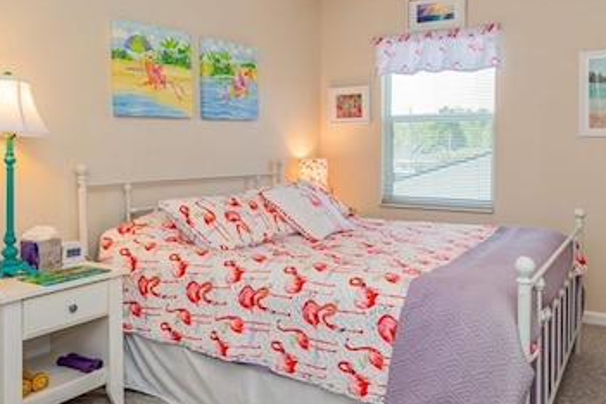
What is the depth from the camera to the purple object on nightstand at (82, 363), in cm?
241.0
